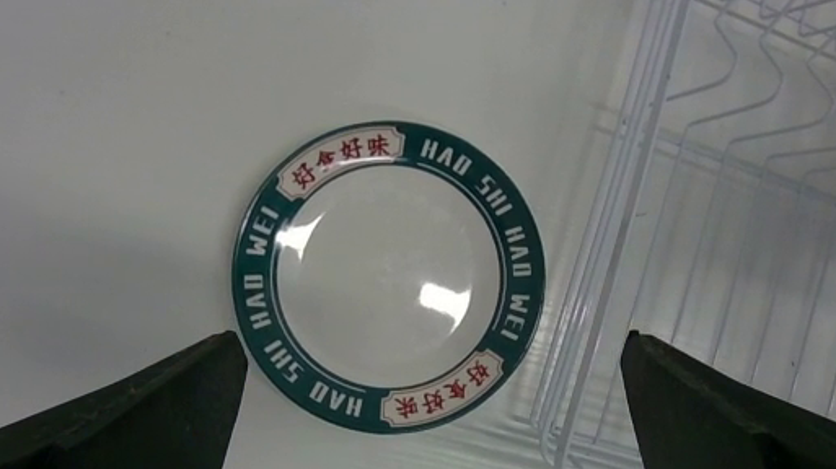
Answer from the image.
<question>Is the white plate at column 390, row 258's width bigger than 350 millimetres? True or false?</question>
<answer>false</answer>
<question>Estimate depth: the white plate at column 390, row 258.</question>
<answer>379 millimetres</answer>
